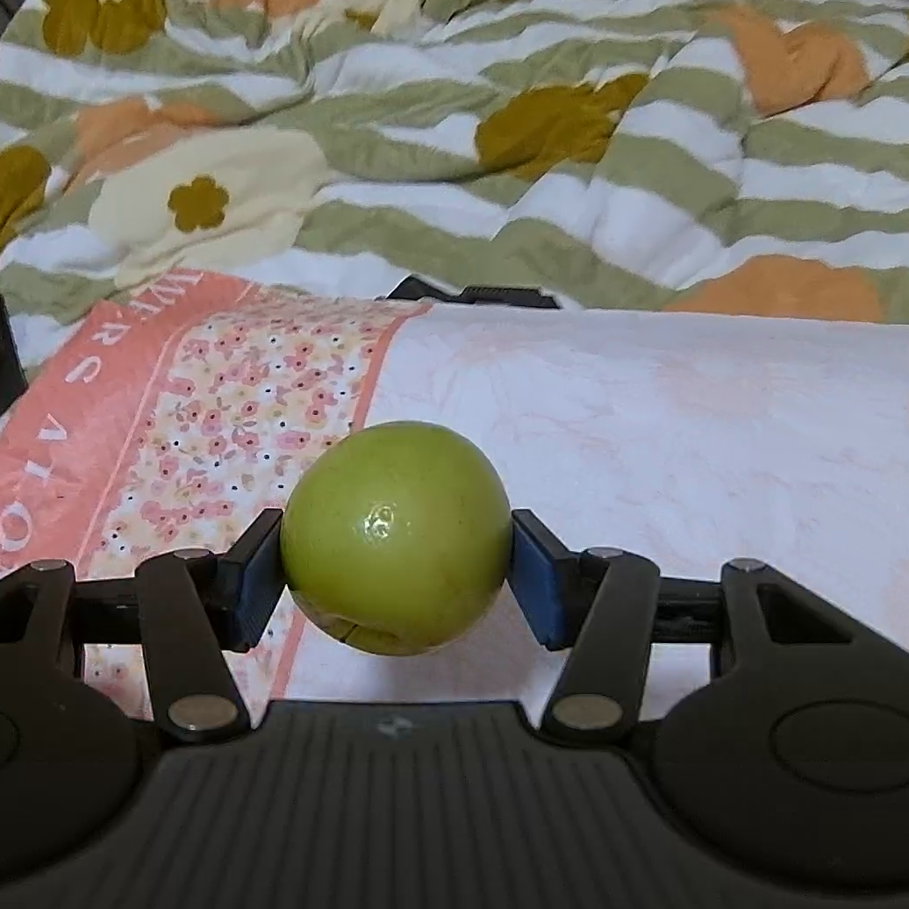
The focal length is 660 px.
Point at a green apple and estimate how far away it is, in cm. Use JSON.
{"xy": [395, 531], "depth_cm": 11.4}
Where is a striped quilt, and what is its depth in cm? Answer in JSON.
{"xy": [600, 123], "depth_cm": 59.8}
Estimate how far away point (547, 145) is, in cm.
61.7
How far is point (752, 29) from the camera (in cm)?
63.4
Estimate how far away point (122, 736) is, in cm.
5.1
